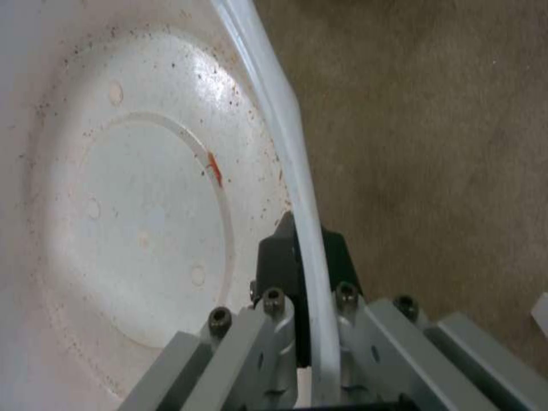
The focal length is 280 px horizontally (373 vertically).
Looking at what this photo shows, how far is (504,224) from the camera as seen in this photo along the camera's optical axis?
0.603 metres

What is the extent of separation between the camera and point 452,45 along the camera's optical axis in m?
0.592

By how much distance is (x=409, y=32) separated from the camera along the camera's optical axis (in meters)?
0.611

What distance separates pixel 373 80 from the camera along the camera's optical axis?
0.644 metres

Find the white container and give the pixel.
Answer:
(131, 217)

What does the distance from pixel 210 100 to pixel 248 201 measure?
47 millimetres

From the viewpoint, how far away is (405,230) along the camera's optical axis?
2.167 feet

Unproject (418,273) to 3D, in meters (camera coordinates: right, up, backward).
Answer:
(0.344, -0.118, -0.664)

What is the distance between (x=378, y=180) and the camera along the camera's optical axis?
66.7 cm

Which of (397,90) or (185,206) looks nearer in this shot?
(185,206)

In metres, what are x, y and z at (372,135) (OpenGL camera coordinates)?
(0.233, 0.126, -0.659)

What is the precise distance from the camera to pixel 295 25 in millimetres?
676

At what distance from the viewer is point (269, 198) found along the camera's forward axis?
15.7 centimetres

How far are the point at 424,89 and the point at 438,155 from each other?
0.115 meters

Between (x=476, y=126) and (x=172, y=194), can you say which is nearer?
(x=172, y=194)

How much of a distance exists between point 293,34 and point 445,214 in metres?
0.477

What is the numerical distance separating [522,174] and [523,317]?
0.236 m
